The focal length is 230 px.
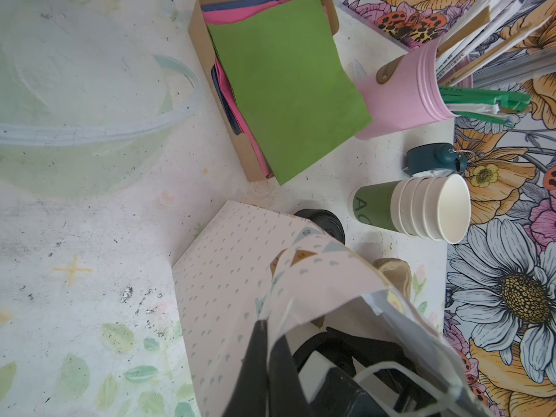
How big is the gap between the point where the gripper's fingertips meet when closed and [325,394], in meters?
0.062

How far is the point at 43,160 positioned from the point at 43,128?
31 millimetres

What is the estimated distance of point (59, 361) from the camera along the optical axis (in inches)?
9.62

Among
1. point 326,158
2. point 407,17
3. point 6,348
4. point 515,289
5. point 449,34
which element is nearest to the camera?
point 6,348

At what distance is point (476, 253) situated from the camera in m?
0.667

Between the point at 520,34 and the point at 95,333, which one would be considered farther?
the point at 520,34

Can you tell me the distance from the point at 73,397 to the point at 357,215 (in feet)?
1.481

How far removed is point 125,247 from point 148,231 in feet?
0.094

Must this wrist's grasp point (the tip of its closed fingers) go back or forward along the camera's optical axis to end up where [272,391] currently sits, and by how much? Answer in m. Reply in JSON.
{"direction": "back", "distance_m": 0.032}

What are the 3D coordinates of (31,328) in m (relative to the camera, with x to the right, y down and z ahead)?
(-0.252, 0.115, 0.232)

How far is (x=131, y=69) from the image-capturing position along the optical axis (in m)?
0.264

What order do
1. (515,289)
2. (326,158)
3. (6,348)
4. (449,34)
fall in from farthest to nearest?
(515,289) → (326,158) → (449,34) → (6,348)

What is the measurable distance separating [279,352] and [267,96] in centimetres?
29.4

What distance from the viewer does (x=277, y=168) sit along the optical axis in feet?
0.990

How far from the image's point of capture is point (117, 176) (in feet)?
0.862

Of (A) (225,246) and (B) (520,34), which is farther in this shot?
(B) (520,34)

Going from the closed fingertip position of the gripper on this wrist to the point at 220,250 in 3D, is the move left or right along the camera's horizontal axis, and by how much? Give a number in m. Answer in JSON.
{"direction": "left", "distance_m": 0.055}

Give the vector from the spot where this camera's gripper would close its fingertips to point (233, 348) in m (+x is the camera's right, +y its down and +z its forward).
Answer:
(-0.021, 0.026, 0.038)

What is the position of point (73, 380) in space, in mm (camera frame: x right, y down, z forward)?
(-223, 175, 251)

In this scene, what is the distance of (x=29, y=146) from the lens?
22.3 cm

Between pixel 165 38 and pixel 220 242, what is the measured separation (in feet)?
0.812

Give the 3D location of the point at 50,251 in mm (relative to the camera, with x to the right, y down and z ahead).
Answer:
(-238, 42, 235)

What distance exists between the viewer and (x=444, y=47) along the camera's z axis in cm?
29.6

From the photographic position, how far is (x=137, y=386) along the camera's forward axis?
28.4 centimetres

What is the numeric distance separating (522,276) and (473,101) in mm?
531

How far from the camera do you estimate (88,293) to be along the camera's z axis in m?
0.254

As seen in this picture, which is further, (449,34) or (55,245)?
(449,34)
